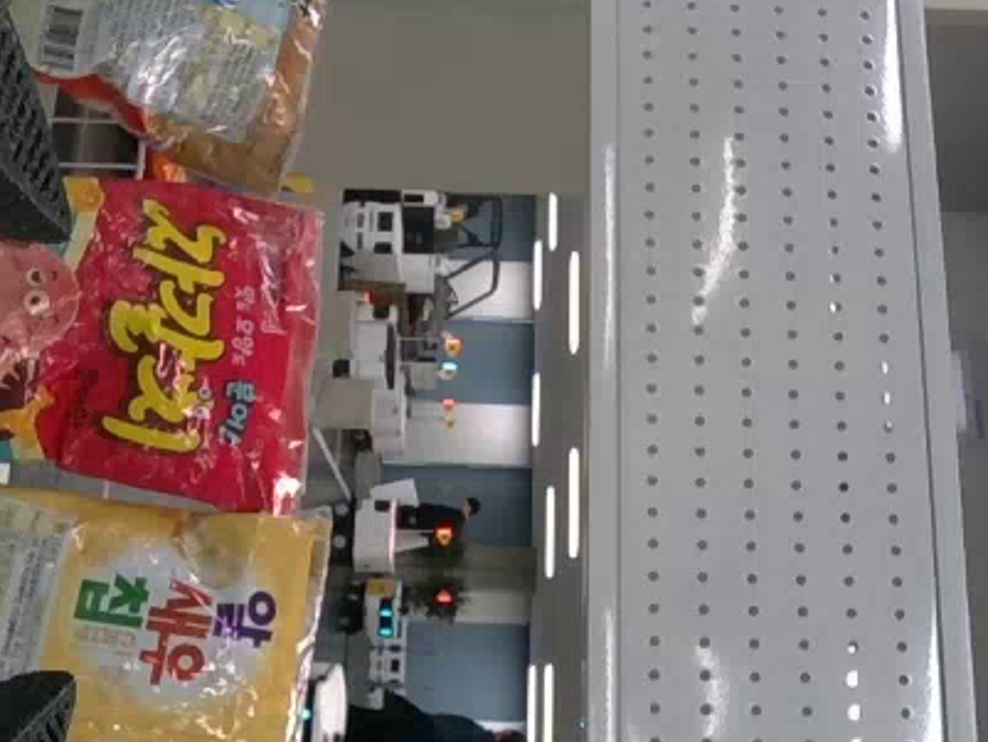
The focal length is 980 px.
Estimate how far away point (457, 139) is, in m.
2.370
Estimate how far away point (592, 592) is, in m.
0.478
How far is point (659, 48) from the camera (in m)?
0.536
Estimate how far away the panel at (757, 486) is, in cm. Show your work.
Physical size ≈ 18.7 cm
Edge pixels: (592, 488), (959, 485)
Apparent size = √((959 - 592)² + (488 - 485)²) = 367 px
Distance = focal length × physical size / apparent size = 980 × 18.7 / 367 = 49.9 cm
